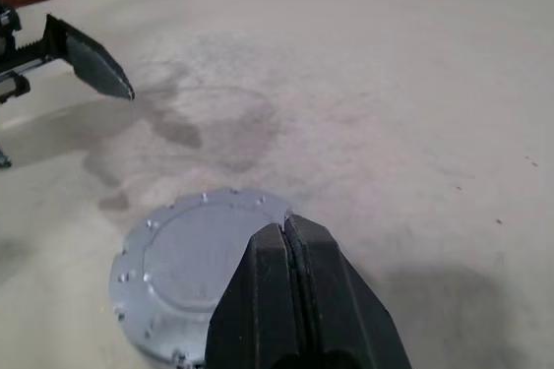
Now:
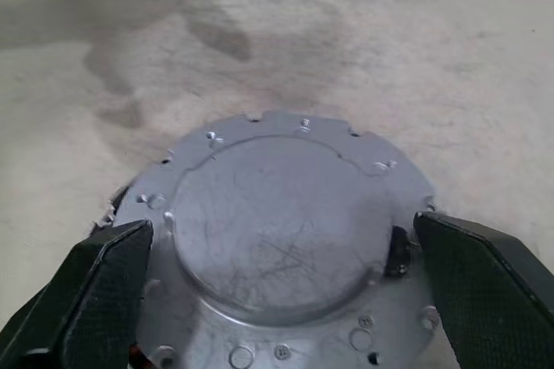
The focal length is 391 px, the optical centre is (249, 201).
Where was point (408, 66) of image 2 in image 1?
[314, 126]
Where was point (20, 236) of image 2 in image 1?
[61, 297]
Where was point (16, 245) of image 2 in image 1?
[60, 303]
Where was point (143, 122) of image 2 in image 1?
[133, 203]
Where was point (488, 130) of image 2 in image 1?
[371, 161]
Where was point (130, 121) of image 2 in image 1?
[124, 204]
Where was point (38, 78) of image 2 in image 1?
[50, 184]
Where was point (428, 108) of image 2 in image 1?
[330, 154]
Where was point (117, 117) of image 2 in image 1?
[114, 202]
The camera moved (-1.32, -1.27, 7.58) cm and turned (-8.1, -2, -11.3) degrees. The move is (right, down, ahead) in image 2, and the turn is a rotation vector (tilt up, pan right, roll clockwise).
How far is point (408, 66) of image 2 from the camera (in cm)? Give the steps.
Same point in image 1: (314, 126)
Lens distortion: small
Without the rotation = (314, 126) rotated by (8.1, 2, 11.3) degrees = (350, 83)
Parallax in x = 350 - 408 = -58 px
Pixels from centre = 350 - 249 = 101 px
Depth = (focal length × move right - pixels from centre × move ahead) / parallax = (391 × (-1.32) - 101 × 7.58) / (-58) = (-516.12 - 765.58) / (-58) = -1281.7 / (-58) = 22.1 cm
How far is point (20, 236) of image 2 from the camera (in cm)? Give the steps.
Same point in image 1: (61, 297)
Lens distortion: small
Without the rotation = (61, 297) rotated by (8.1, 2, 11.3) degrees = (71, 204)
Parallax in x = 71 - 20 = 51 px
Pixels from centre = 71 - 249 = -178 px
Depth = (focal length × move right - pixels from centre × move ahead) / parallax = (391 × (-1.32) - (-178) × 7.58) / 51 = (-516.12 - (-1349.24)) / 51 = 833.12 / 51 = 16.3 cm
